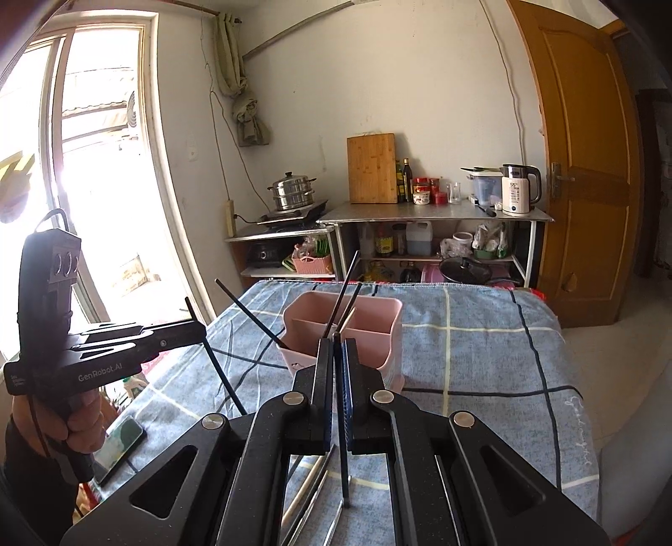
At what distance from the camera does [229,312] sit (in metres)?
0.631

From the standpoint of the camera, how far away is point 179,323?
0.559 feet

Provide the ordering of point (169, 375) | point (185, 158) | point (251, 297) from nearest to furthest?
point (169, 375) → point (251, 297) → point (185, 158)

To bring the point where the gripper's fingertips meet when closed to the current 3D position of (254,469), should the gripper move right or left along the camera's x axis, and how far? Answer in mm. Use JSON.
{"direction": "left", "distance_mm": 21}

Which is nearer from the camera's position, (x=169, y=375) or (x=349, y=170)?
(x=169, y=375)

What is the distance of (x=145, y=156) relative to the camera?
104.1 cm

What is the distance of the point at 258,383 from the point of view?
0.399 meters

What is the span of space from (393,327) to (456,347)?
0.651 ft

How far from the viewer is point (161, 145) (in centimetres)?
102.4

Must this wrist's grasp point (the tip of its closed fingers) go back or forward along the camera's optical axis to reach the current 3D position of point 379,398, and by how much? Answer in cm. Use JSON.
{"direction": "back", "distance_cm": 5.2}

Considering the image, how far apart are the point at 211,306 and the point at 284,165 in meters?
1.075

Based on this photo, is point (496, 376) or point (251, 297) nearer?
point (496, 376)

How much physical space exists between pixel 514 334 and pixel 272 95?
6.268 feet

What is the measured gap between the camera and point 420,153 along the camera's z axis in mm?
1350

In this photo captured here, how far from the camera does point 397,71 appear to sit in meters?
1.138

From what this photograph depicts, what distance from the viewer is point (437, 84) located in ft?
3.604

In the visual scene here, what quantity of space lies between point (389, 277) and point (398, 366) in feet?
4.561

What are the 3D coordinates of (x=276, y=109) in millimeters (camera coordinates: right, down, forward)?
(-406, -1204, 1484)

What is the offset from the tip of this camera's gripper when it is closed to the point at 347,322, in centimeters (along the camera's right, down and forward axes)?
(1.6, 1.5, 19.6)

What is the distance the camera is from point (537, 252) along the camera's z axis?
1.041 m

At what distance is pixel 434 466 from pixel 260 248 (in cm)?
168.3

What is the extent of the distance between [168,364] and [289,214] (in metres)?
1.081

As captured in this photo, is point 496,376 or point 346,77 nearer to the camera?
point 496,376

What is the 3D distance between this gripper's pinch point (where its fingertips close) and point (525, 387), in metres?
0.336

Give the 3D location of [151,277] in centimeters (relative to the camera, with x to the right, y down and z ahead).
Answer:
(-279.0, -6.7, 323.3)

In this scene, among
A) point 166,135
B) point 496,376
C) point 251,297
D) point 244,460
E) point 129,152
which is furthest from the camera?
point 129,152

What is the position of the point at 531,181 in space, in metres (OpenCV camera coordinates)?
(0.898, -0.461, 0.859)
